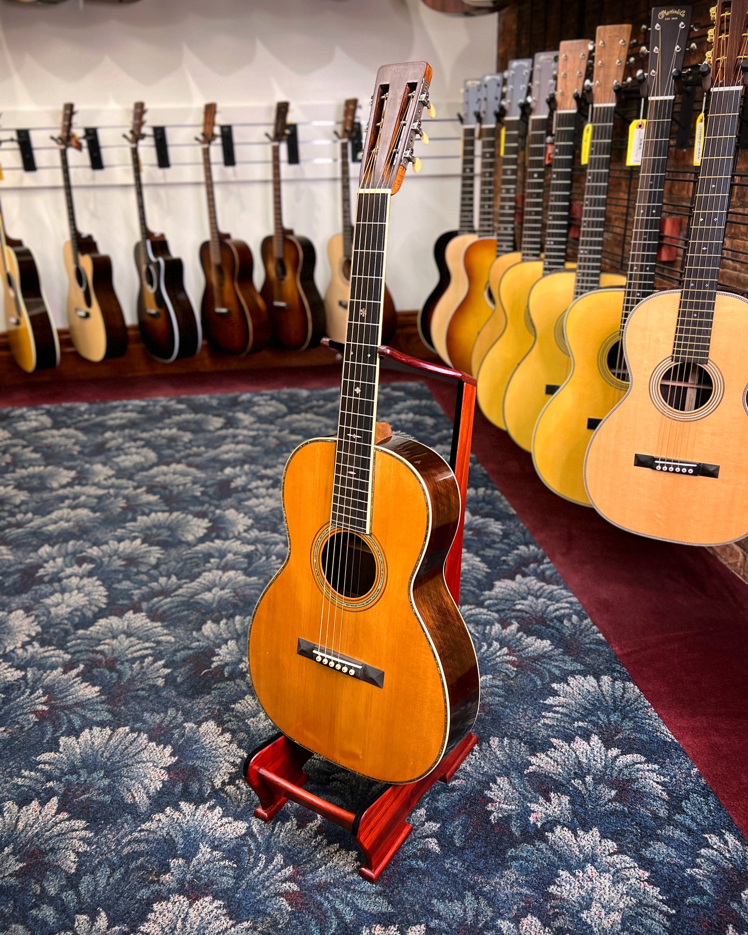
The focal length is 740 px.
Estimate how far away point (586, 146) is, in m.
2.76
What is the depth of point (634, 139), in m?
2.37
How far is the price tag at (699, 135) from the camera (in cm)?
202.9
